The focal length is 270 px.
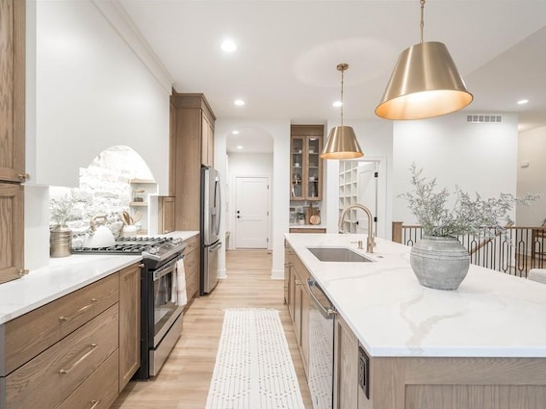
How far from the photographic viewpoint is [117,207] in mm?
2695

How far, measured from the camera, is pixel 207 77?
3199 mm

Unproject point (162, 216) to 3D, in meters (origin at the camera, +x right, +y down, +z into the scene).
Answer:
(-1.37, 0.14, 3.36)

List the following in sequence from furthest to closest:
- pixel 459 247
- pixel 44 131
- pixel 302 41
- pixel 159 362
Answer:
1. pixel 302 41
2. pixel 159 362
3. pixel 44 131
4. pixel 459 247

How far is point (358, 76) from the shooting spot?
3.17 meters

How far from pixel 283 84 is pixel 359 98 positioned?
1.19 meters

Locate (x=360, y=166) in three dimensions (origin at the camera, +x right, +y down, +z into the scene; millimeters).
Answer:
(1740, -748, 5499)

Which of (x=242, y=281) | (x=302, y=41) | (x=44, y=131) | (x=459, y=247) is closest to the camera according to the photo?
(x=459, y=247)

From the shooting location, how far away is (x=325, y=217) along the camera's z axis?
16.5 feet

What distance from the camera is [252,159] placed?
7891 mm

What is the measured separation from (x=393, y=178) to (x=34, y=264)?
499cm

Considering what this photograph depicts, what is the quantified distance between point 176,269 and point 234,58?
212cm

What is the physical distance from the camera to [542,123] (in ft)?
19.8

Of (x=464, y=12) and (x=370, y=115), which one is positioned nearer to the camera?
(x=464, y=12)

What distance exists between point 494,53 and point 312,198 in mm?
3201

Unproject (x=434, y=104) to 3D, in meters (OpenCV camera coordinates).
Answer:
(0.87, -0.54, 1.50)

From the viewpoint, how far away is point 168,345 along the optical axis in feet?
7.17

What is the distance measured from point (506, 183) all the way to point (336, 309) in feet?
19.5

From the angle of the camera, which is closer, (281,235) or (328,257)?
(328,257)

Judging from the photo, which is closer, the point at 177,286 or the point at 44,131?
the point at 44,131

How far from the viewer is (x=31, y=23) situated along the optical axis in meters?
1.34

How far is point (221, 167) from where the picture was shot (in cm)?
468

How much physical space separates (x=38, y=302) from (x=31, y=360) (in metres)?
0.22
